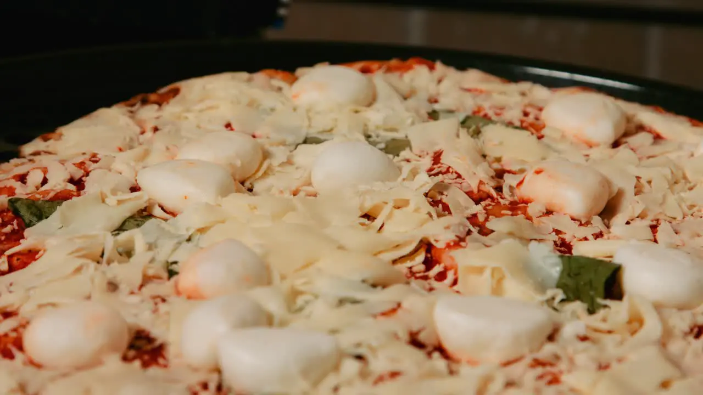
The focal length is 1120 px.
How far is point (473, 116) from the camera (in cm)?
43.1
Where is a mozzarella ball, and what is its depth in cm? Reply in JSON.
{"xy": [275, 359], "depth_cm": 26.9}
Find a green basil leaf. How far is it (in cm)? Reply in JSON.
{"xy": [589, 280], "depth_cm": 31.2}
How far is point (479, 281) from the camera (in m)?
0.31
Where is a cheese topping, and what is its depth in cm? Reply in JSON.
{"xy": [491, 327], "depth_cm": 28.3}
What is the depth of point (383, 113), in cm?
42.2
